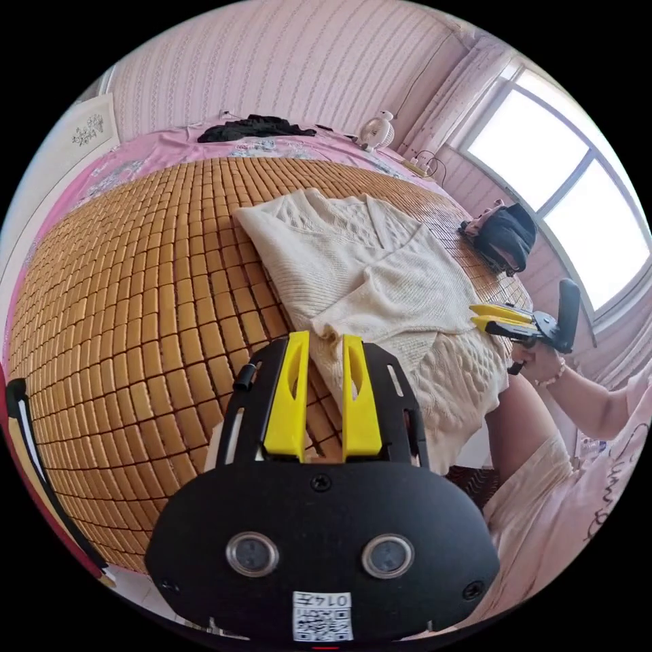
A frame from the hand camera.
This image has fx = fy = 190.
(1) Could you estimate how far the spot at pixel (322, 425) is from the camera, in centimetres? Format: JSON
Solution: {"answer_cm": 19.8}
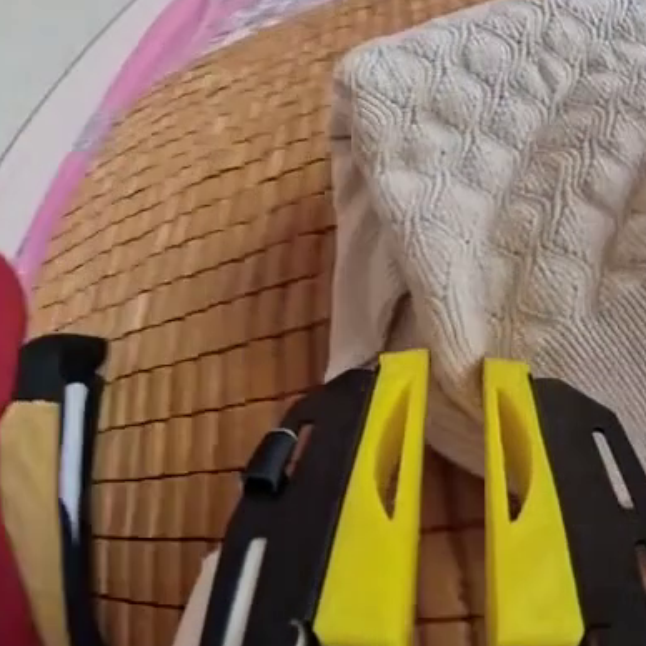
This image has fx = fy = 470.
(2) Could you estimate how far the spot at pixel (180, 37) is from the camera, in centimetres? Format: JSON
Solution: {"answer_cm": 92.6}
